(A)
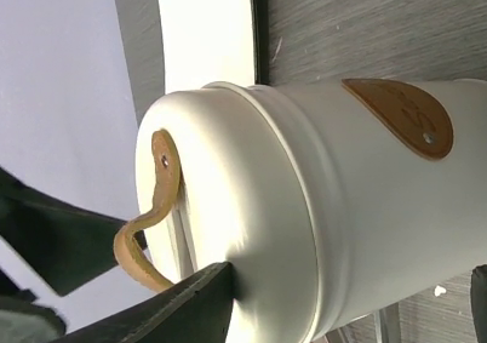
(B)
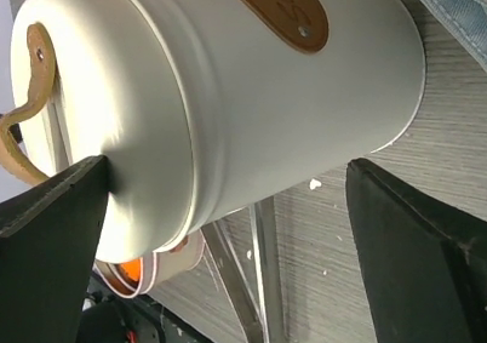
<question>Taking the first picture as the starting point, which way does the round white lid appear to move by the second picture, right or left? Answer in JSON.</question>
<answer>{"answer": "left"}</answer>
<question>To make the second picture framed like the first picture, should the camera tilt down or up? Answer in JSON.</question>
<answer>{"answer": "up"}</answer>
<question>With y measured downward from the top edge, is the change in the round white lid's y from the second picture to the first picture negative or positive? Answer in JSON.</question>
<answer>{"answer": "positive"}</answer>
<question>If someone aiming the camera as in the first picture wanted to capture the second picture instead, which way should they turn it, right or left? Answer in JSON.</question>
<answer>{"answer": "right"}</answer>
